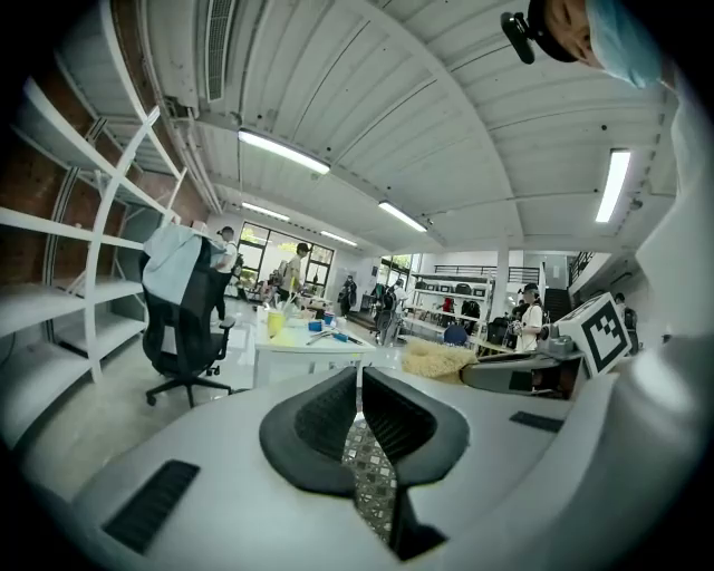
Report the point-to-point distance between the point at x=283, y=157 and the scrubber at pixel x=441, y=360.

Roughly 323 cm.

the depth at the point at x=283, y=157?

I'd estimate 222 cm.

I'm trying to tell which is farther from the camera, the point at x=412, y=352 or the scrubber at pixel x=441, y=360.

The point at x=412, y=352 is further.

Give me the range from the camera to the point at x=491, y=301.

296 cm.

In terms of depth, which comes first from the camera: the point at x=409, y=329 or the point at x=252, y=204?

That's the point at x=252, y=204.

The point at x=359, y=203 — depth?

329 cm.

